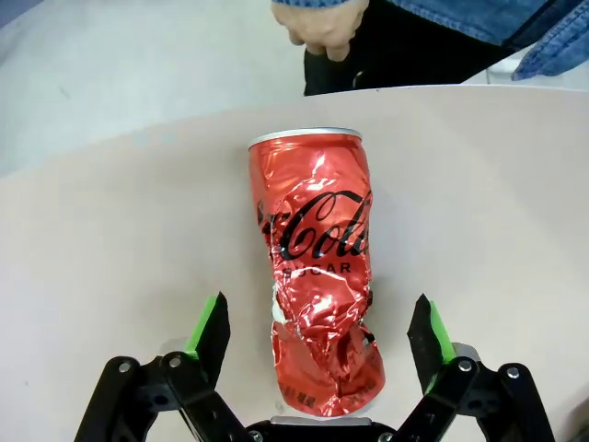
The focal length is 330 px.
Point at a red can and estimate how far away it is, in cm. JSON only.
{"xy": [309, 175], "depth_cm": 12.6}
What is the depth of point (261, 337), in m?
0.177
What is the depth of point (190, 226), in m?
0.172
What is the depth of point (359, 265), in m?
0.135
